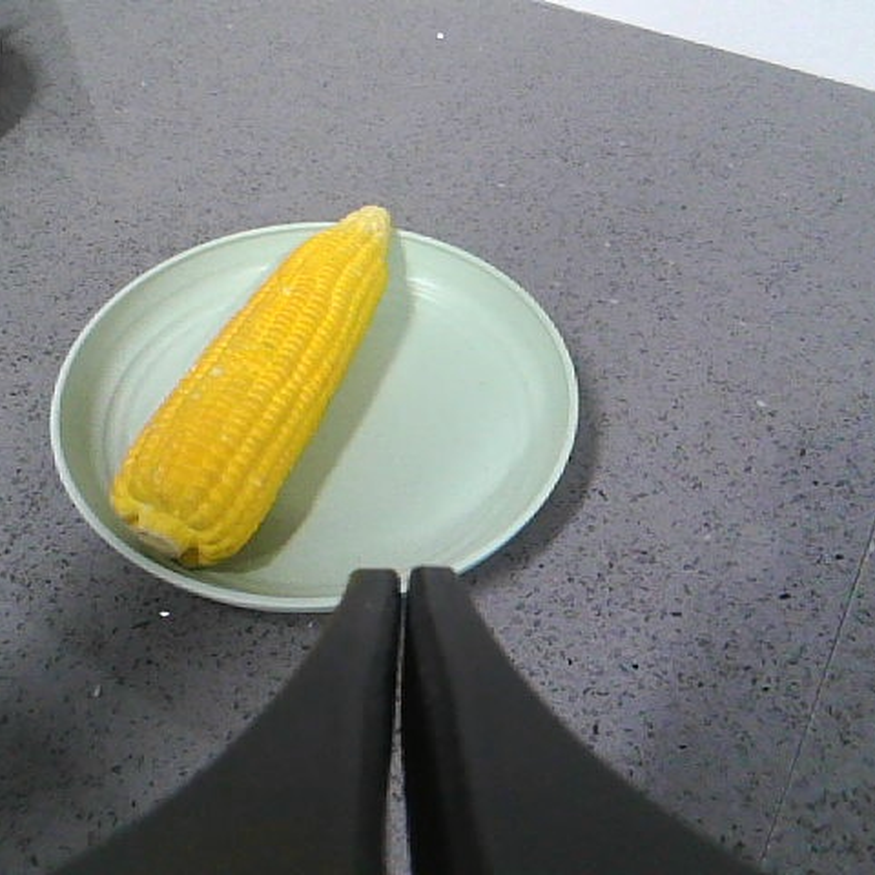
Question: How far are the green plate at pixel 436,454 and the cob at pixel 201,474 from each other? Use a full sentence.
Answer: The 3D distance between the green plate at pixel 436,454 and the cob at pixel 201,474 comes to 3.3 in.

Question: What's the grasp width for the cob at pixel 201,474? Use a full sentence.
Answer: The true width of the cob at pixel 201,474 is 1.8 in.

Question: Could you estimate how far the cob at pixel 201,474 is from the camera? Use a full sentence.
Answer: The cob at pixel 201,474 sits 11.1 in from the camera.

